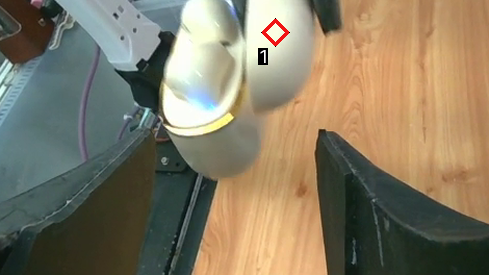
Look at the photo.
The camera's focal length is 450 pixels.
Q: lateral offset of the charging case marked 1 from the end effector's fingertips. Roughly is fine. right by 1 cm
